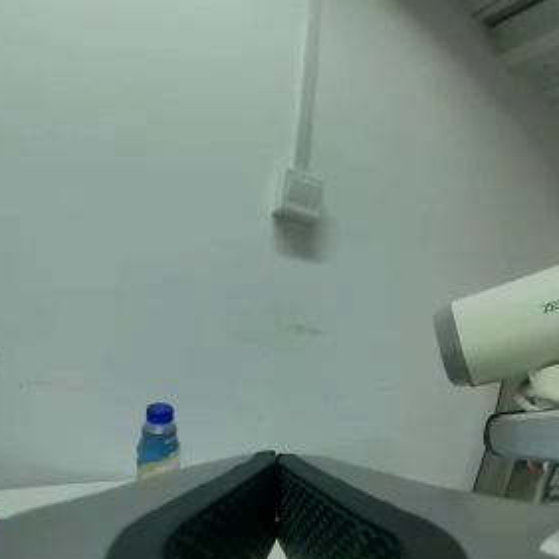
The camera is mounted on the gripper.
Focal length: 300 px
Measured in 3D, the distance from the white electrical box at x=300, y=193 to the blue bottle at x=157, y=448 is 51.4cm.
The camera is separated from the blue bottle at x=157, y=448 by 40.2cm.
